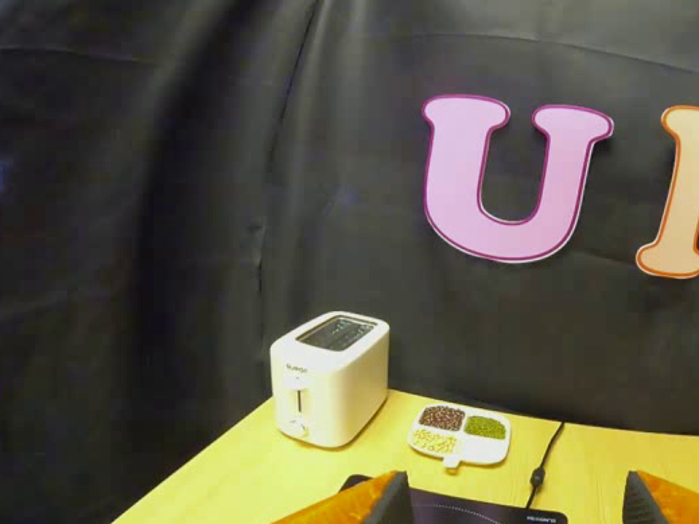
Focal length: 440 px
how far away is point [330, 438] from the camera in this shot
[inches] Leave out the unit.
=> 22.0
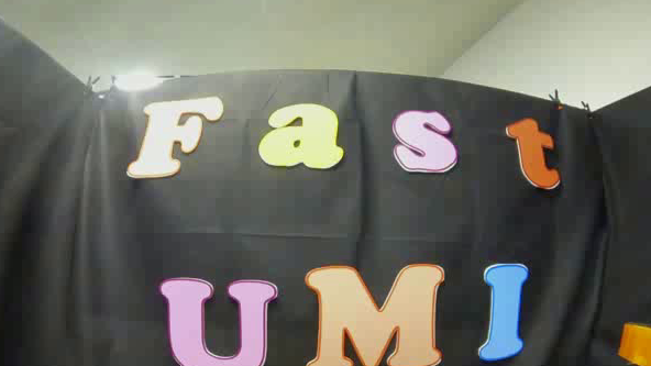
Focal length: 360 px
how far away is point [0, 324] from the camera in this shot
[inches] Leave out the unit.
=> 19.1
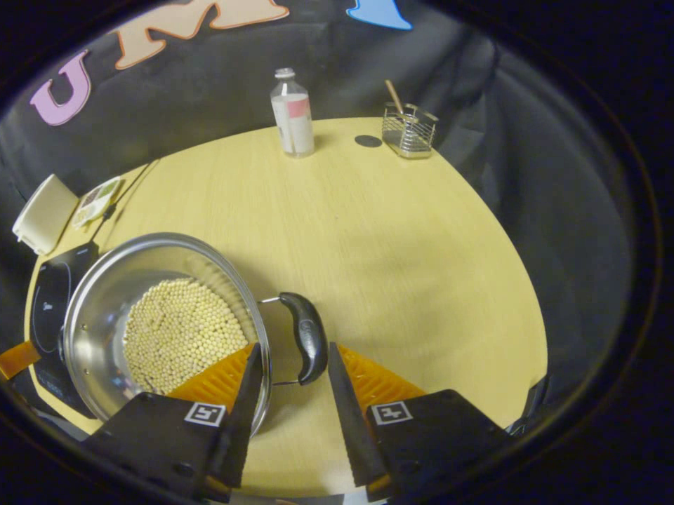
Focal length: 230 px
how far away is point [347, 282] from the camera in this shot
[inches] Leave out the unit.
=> 10.0
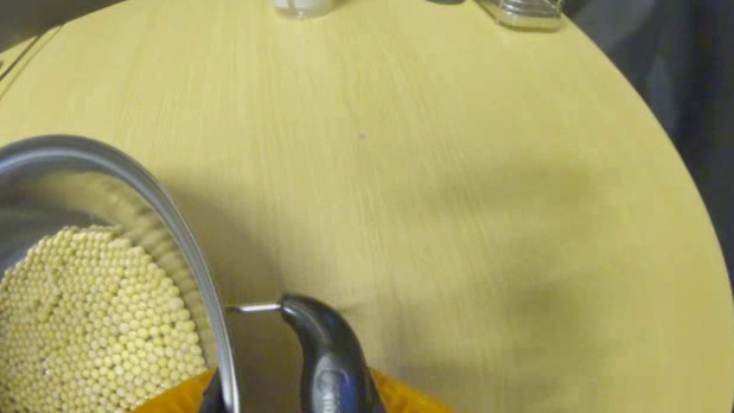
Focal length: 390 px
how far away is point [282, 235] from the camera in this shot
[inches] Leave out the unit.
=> 8.5
